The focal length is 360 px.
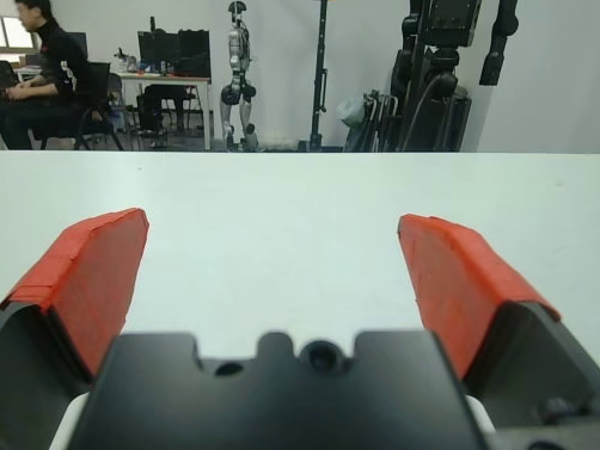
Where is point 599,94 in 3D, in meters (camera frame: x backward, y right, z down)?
(-2.250, 1.743, -0.755)

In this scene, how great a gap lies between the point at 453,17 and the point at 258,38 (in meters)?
1.609

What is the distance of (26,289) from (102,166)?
21.23 inches

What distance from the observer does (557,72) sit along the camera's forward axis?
224.5cm

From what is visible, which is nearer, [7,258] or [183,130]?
[7,258]

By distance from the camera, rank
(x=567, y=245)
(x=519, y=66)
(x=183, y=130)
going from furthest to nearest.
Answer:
(x=183, y=130), (x=519, y=66), (x=567, y=245)

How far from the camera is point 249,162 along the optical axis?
0.623 m

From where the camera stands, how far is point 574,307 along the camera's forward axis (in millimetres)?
287

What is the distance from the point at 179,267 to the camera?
0.961 feet

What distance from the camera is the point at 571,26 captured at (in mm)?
2156

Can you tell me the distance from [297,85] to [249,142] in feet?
1.857

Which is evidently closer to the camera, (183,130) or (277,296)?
(277,296)

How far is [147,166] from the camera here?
55.8cm

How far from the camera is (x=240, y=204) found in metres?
0.437

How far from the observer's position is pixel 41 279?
7.3cm

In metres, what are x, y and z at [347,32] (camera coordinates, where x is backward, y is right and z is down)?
(-2.803, 0.341, -1.411)

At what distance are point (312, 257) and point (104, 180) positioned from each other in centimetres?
32.6

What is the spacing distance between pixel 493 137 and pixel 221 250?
251.0 centimetres

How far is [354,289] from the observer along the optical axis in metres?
0.288

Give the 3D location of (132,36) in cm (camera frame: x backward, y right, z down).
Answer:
(-357.3, -165.1, -185.0)

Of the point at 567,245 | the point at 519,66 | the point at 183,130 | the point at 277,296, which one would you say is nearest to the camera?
the point at 277,296

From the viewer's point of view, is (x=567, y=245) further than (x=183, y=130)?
No

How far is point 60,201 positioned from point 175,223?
0.154 meters
